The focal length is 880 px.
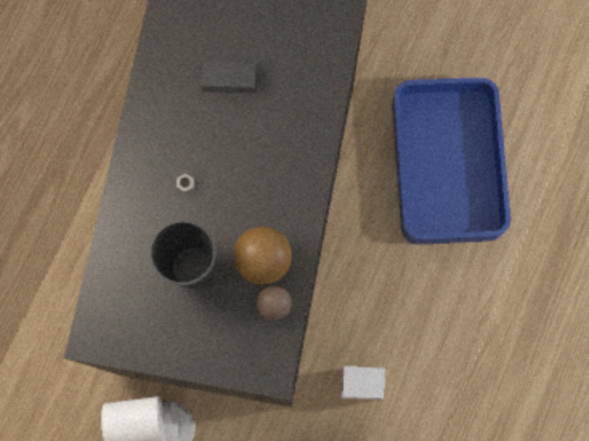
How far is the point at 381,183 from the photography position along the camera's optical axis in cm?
142.0

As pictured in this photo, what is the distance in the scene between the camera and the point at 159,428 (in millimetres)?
1024

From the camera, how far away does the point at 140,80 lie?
3.631 ft

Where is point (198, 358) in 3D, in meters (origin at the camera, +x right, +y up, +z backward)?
(-0.112, -0.161, -1.027)

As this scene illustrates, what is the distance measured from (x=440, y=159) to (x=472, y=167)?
0.054m

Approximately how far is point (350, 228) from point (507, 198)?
252 mm

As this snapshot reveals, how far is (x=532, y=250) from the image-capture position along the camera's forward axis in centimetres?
212.2

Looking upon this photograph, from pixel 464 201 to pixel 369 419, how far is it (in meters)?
0.380

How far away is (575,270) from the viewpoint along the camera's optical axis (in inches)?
83.07

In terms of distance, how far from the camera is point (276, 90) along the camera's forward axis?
3.621ft

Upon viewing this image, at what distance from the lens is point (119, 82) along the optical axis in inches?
87.55

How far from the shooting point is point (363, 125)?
1.442m

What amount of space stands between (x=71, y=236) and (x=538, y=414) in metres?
1.198

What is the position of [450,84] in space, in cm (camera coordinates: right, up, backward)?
(24.9, 21.8, -142.0)

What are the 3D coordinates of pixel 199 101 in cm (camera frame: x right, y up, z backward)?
(-11.4, 14.3, -110.0)

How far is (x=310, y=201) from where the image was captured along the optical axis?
3.513ft

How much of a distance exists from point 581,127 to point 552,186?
17.4 centimetres
